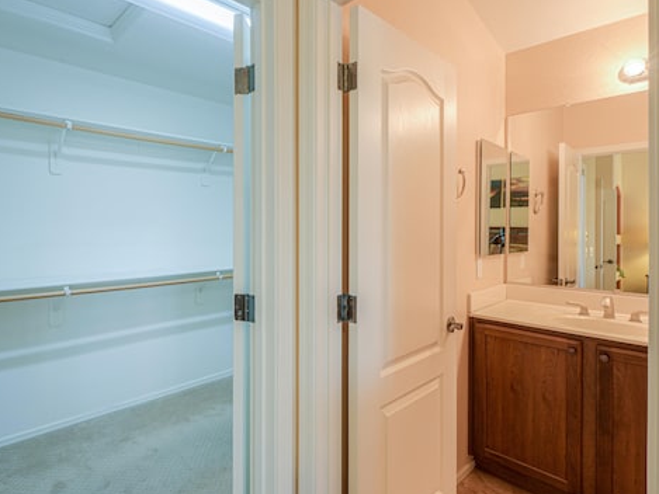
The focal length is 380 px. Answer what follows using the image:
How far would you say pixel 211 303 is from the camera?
11.2ft

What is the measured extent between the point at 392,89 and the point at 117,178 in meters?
2.21

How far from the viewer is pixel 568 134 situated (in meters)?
2.49

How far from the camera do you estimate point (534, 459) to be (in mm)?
2140

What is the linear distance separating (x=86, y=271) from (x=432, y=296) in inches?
91.9

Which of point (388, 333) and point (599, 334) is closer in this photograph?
point (388, 333)

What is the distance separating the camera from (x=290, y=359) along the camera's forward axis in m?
1.23

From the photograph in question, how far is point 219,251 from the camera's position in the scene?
11.2ft

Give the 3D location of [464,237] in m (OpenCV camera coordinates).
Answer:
(0.72, -0.06, 2.21)

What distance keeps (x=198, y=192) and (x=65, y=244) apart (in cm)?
112

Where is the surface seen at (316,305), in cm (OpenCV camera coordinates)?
(-5, 18, 122)

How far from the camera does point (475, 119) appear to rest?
2.27m

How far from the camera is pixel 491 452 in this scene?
227 centimetres

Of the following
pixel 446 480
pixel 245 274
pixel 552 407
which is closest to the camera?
pixel 245 274

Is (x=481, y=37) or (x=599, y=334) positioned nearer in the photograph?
(x=599, y=334)

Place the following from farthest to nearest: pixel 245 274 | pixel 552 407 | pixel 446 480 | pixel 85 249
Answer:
pixel 85 249 → pixel 552 407 → pixel 446 480 → pixel 245 274

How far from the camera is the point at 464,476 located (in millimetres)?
2284

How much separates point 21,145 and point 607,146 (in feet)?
11.6

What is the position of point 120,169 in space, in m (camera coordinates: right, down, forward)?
(-1.57, -0.58, 2.65)

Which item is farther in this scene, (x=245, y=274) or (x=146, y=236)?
(x=146, y=236)

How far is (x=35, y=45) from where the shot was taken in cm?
206

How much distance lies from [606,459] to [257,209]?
1.95 metres

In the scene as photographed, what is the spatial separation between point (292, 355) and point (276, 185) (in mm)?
545
